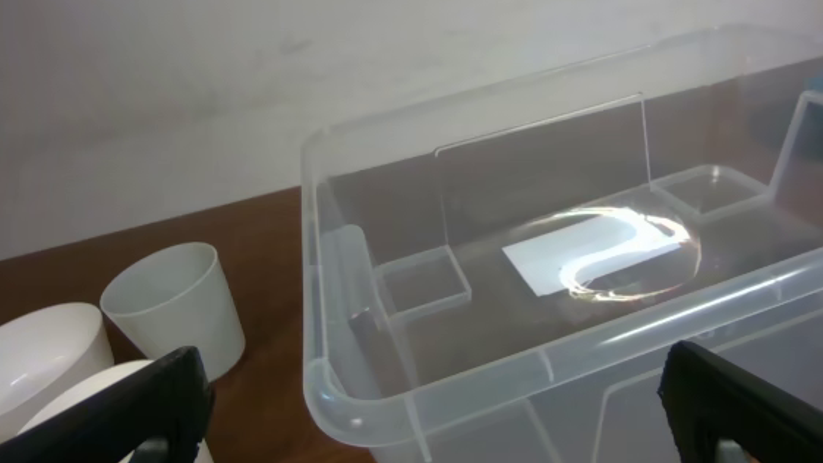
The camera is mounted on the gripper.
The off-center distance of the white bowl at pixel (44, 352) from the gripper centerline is 31.2 cm left.
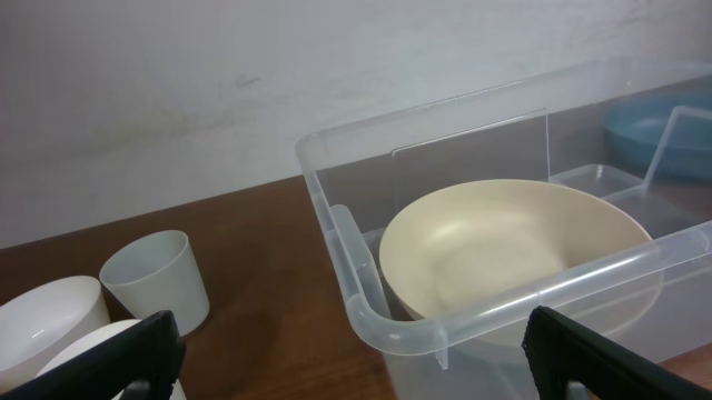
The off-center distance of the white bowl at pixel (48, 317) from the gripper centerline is 31.8 cm left.
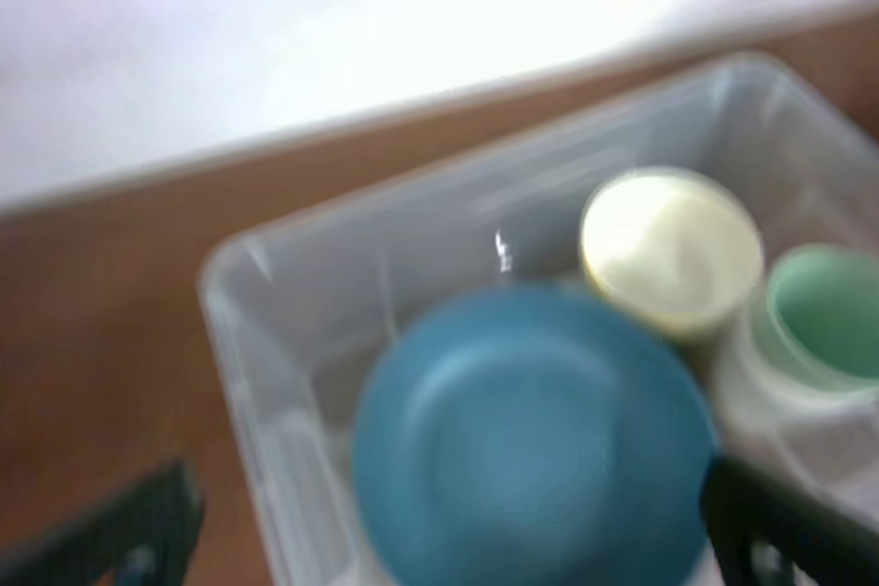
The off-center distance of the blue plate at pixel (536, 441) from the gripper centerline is 5.2 cm right.
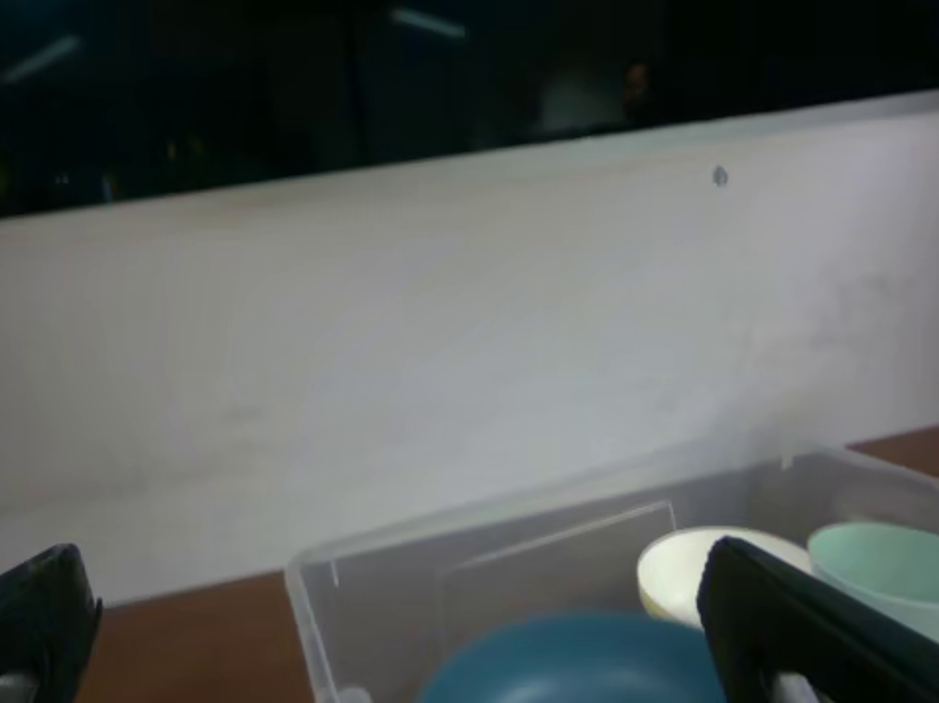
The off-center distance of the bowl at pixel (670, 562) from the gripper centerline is 19.2 cm right.
